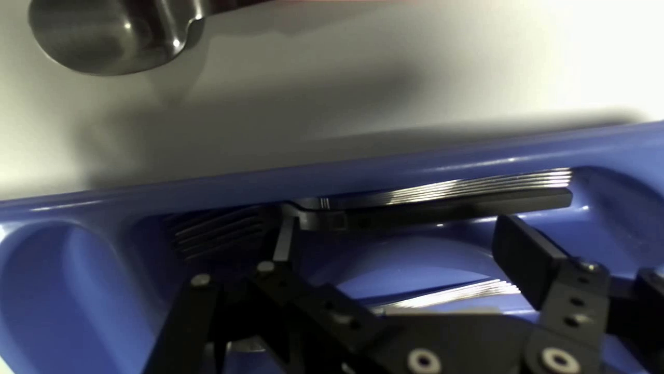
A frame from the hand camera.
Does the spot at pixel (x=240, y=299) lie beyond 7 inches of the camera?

No.

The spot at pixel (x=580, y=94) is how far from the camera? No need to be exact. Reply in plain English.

6 inches from the camera.

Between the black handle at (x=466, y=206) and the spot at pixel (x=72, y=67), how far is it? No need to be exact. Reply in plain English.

Close to 7 inches.

